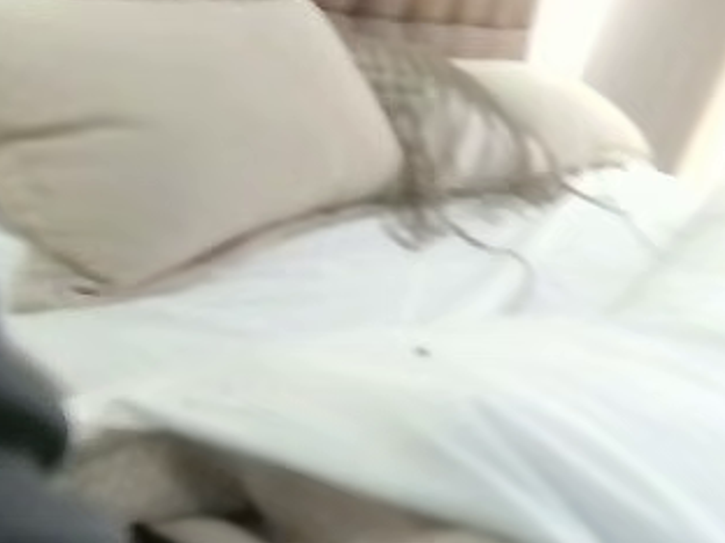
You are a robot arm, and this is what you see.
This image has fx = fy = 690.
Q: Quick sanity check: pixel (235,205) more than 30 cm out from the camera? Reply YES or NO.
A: YES
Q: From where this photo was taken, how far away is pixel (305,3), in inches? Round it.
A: 41
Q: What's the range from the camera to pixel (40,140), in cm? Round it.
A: 65
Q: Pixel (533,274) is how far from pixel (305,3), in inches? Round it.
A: 20
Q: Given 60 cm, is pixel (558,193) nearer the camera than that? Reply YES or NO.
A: NO
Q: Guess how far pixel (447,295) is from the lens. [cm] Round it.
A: 78
